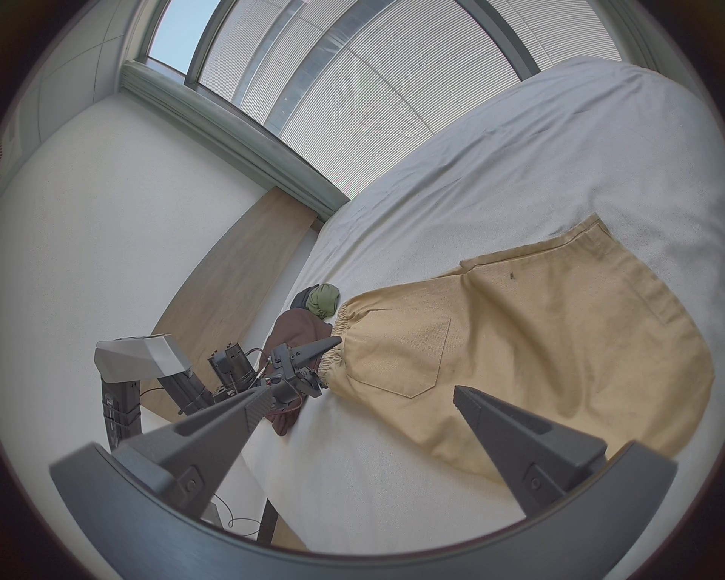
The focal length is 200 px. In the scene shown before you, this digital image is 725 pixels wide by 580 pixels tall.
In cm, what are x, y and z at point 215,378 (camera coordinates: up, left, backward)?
(-38.6, 64.2, -68.9)

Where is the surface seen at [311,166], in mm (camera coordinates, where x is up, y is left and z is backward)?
(861, 352, -1208)

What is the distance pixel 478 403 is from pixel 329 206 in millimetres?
1448

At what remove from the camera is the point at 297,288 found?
92.1cm

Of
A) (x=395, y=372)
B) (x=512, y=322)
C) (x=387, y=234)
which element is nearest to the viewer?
(x=512, y=322)

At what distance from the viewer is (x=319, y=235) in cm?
130.7

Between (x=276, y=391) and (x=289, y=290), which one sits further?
(x=289, y=290)

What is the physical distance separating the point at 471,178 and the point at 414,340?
388mm

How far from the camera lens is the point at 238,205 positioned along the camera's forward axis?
110.2 centimetres

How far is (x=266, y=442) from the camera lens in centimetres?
39.3

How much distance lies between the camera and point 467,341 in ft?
0.641

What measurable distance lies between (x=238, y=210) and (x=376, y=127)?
39.48 inches

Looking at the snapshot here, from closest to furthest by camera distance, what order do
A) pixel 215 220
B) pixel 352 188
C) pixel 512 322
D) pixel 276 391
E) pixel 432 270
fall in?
pixel 512 322 < pixel 276 391 < pixel 432 270 < pixel 215 220 < pixel 352 188

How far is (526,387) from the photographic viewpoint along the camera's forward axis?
0.138 metres

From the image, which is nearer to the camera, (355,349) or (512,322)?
(512,322)

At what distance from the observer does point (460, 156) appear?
472 mm

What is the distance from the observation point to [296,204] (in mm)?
1323

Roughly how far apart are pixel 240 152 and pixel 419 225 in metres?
1.357

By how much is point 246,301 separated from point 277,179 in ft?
2.847

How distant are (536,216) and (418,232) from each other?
0.242 metres

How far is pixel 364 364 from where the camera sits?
0.245 meters

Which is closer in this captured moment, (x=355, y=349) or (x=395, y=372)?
(x=395, y=372)

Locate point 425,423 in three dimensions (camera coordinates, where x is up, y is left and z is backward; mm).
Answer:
(-124, -59, -156)
